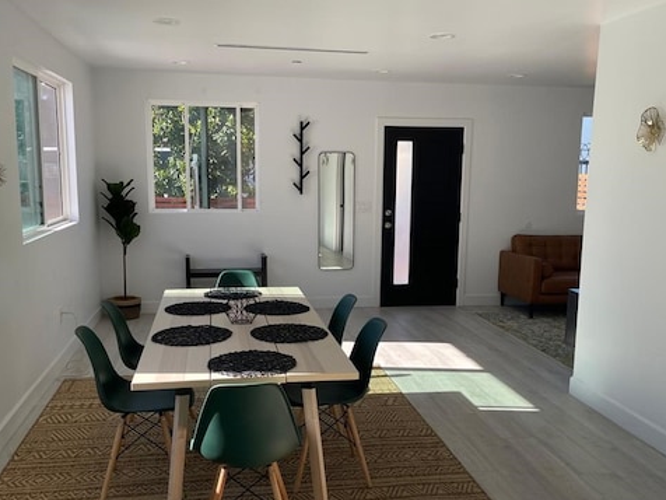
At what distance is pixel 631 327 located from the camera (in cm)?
414

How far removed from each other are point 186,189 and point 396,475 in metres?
4.67

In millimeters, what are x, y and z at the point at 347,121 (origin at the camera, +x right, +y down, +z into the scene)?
(160, -1407, 7477)

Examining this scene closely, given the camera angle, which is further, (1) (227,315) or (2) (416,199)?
(2) (416,199)

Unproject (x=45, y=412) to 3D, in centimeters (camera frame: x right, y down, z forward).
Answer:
(-182, 103, 423)

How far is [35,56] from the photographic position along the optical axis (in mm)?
4677

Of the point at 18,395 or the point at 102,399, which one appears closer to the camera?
the point at 102,399

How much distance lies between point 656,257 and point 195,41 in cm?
358

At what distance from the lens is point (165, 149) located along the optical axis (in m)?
7.24

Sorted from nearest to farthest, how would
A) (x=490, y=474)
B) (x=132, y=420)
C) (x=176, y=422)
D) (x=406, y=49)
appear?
1. (x=176, y=422)
2. (x=490, y=474)
3. (x=132, y=420)
4. (x=406, y=49)

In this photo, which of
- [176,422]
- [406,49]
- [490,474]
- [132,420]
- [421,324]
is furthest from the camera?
[421,324]

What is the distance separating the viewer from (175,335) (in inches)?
129

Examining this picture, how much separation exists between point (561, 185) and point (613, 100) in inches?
149

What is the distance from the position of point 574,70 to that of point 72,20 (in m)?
4.39

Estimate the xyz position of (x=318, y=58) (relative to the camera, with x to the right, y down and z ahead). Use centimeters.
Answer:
(-13, -165, 590)

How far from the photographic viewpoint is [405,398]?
465 centimetres

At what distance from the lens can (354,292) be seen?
307 inches

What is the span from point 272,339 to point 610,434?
2.25 metres

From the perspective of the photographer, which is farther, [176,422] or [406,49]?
[406,49]

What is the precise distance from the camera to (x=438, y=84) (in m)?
7.54

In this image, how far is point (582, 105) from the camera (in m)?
7.84

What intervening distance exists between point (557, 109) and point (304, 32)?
4.10 metres

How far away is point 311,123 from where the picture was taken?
7404 millimetres
